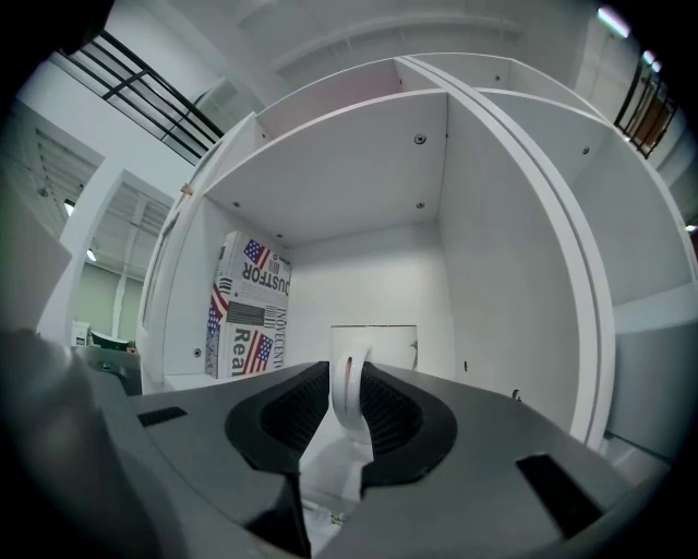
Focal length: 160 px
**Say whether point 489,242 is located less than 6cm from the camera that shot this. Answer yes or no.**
No.

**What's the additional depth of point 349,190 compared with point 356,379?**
16.1cm.

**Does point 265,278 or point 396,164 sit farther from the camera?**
Point 265,278.

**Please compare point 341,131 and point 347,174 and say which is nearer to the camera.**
Point 341,131.

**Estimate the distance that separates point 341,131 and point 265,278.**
29.4cm.

